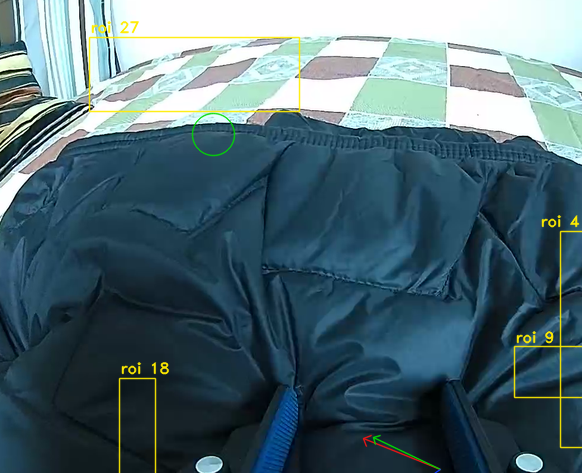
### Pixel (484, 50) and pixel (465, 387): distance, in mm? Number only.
652

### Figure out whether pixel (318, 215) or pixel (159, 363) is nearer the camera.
pixel (159, 363)

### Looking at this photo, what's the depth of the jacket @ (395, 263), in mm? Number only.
129

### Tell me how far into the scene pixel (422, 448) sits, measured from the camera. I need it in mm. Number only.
90

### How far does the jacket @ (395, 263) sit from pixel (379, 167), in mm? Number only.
49

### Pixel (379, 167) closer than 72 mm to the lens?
no

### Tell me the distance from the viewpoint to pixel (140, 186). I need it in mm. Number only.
166

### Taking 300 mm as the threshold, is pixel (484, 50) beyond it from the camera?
yes

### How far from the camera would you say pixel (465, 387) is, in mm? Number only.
99

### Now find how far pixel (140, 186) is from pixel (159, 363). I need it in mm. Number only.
88

